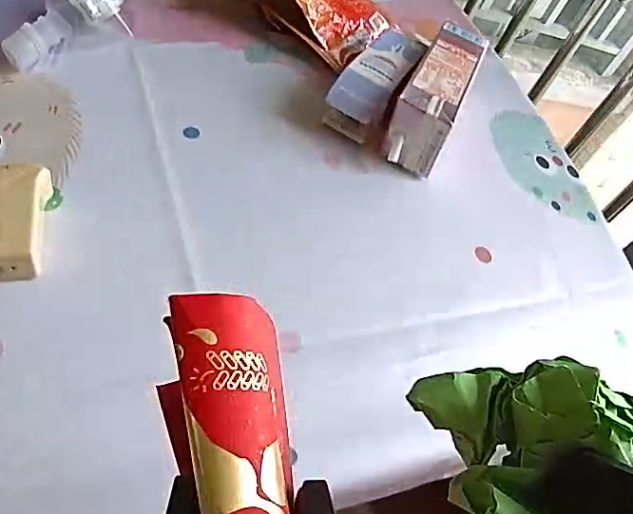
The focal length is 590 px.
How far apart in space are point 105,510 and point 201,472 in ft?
0.54

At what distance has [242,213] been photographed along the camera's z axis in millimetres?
335

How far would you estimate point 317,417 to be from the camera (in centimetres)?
27.9

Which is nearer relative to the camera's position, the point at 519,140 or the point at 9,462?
the point at 9,462

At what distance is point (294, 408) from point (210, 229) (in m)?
0.11

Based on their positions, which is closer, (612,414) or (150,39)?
(612,414)

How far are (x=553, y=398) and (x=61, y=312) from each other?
0.23m

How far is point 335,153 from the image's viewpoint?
0.38 meters

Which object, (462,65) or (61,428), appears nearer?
(61,428)

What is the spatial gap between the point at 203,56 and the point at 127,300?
0.21 m

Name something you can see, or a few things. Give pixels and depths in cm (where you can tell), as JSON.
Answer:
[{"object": "beige box", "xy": [2, 223], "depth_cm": 26.5}, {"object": "crushed clear bottle", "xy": [80, 5]}, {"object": "cartoon tablecloth", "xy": [221, 275], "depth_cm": 30.9}]

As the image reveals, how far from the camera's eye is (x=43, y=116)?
340 mm

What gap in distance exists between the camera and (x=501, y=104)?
482 mm

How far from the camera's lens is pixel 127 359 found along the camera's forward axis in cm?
26.8

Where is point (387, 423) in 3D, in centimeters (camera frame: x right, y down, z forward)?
(3.7, 8.3, 28.8)

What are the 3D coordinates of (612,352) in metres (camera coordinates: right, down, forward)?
(0.205, 0.058, 0.362)

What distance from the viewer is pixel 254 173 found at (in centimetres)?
35.4

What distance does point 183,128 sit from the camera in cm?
36.1
